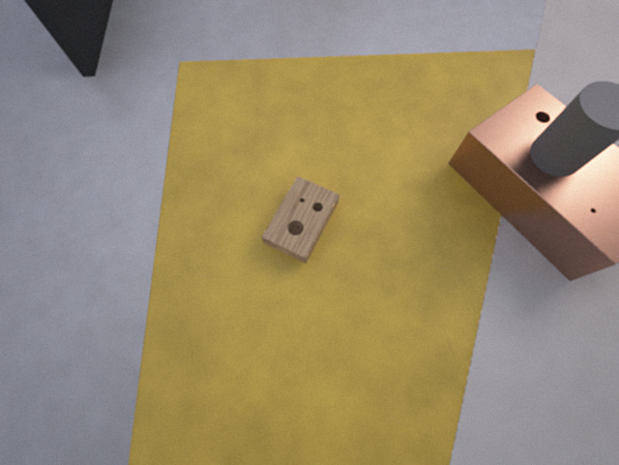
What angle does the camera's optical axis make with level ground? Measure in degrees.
68 deg

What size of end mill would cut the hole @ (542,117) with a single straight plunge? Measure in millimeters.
12mm

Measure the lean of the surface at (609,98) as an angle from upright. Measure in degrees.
90 deg

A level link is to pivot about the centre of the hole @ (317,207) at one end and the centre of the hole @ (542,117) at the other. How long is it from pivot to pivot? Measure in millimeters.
195mm

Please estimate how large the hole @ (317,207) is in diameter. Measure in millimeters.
9mm

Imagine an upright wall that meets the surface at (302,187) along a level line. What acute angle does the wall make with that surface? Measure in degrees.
90 deg

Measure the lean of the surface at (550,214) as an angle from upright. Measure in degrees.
0 deg

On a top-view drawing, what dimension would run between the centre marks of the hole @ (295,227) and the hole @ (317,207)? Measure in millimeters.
26mm

